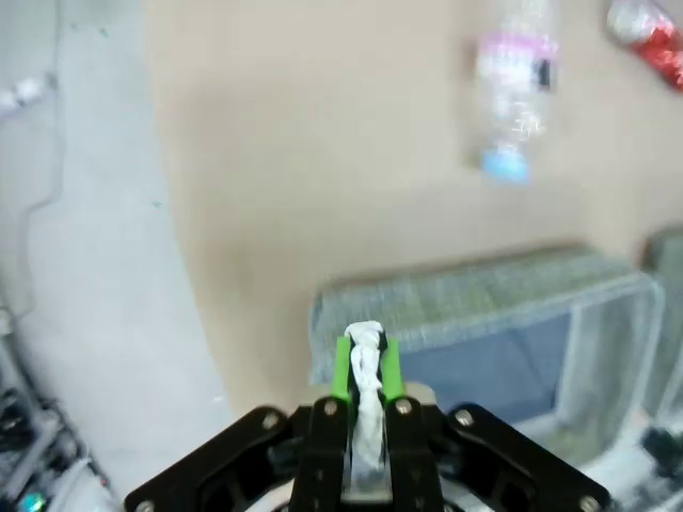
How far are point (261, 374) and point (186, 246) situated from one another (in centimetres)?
12.8

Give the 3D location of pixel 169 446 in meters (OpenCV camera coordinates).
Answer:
(-0.750, 0.785, 1.406)

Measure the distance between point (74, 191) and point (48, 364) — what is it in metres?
0.768

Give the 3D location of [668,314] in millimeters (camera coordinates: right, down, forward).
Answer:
(321, 51, 285)

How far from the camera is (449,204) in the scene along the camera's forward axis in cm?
28.8

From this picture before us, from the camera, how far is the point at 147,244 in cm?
114.6

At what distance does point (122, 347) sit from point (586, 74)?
1510 millimetres

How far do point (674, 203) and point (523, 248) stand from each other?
21.1 centimetres

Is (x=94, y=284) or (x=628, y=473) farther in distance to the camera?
(x=94, y=284)

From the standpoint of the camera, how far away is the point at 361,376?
0.132 metres

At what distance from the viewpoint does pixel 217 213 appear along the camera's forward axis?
27.7 cm

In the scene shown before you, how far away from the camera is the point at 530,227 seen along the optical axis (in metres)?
0.299

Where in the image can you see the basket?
(471, 293)

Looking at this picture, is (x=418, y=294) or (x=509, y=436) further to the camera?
(x=418, y=294)

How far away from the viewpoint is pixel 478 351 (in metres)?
0.327

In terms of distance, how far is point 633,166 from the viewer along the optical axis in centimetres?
28.8

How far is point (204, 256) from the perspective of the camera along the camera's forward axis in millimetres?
287

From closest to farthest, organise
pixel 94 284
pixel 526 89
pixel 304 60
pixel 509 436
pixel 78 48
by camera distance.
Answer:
pixel 509 436, pixel 526 89, pixel 304 60, pixel 78 48, pixel 94 284
